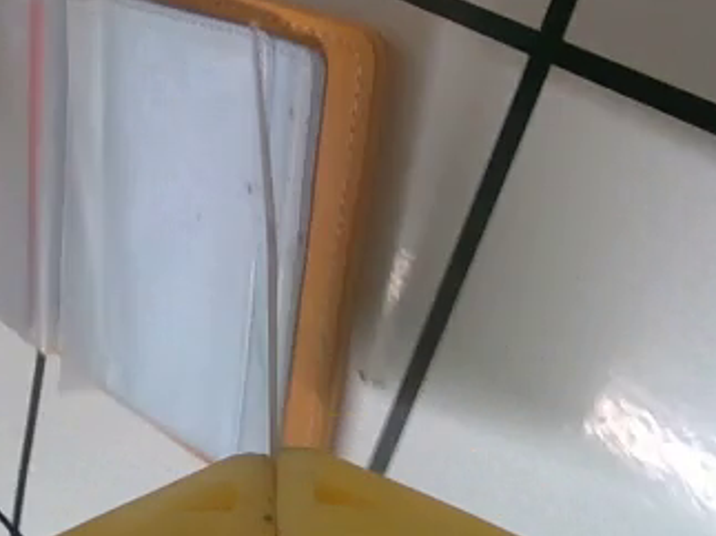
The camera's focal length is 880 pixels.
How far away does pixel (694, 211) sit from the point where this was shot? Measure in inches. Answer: It's roughly 5.1 in from the lens.
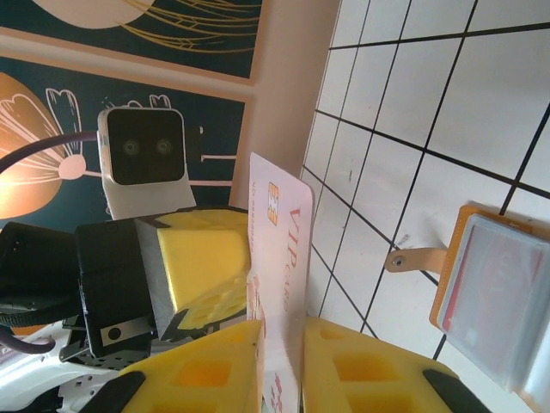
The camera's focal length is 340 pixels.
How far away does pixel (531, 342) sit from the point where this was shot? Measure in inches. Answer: It's roughly 8.1 in from the lens.
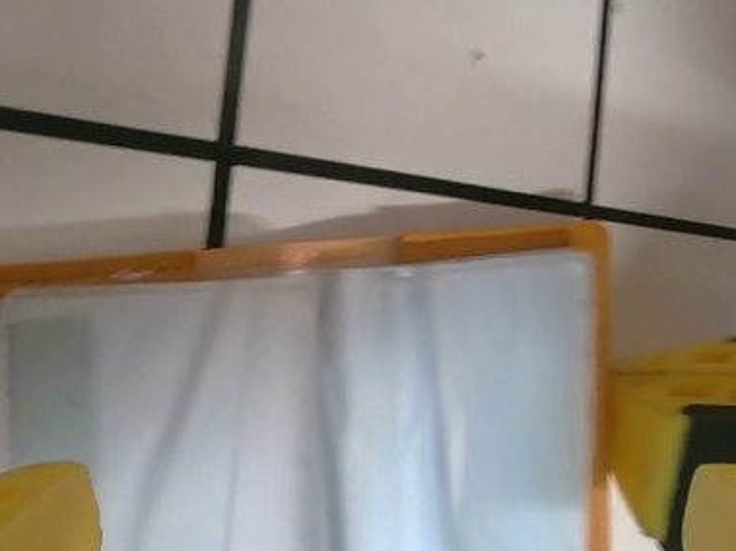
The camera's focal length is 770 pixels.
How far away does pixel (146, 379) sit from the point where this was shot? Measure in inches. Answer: It's roughly 5.5 in from the lens.
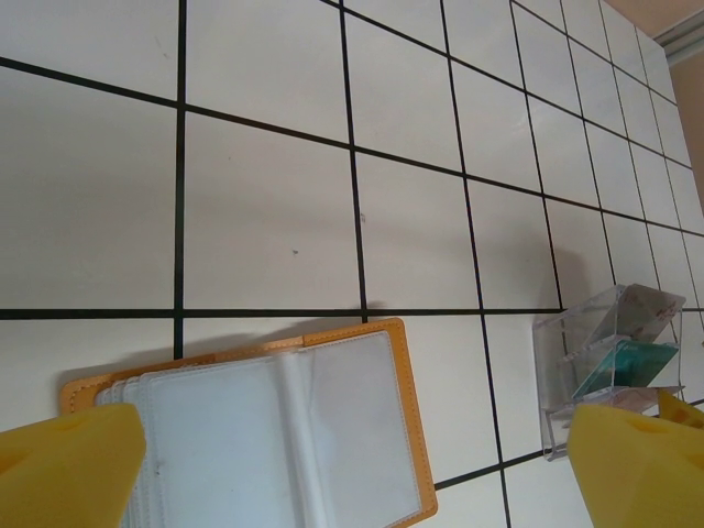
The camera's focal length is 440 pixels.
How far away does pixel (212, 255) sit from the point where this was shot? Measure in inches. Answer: It's roughly 8.0 in from the lens.
